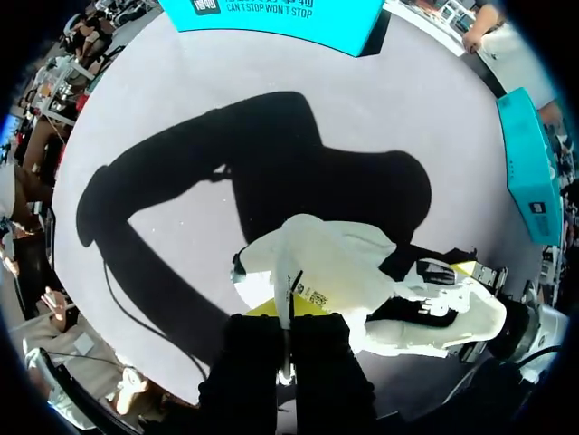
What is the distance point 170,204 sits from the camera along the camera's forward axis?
0.635 ft

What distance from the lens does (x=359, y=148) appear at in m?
0.193

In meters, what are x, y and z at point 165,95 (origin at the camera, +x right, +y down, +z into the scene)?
(-0.180, -0.186, 0.192)

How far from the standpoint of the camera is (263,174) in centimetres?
19.4

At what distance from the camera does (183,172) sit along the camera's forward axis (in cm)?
19.3

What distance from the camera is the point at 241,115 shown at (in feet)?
0.633

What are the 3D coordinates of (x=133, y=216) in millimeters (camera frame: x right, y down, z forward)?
(-205, -8, 194)

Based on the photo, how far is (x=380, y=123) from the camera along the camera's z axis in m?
0.193

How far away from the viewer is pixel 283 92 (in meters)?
0.193

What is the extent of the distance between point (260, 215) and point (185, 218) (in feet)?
0.283

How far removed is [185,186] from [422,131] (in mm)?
314

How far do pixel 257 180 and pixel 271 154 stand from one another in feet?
0.105

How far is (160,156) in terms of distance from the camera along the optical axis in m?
0.193

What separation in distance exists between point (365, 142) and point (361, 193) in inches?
2.40

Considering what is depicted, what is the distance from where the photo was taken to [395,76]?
0.629 feet

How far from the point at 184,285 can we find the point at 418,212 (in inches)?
11.60

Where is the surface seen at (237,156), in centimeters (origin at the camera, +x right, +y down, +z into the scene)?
(-5.4, -7.1, 19.3)

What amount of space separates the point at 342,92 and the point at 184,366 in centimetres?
44.0
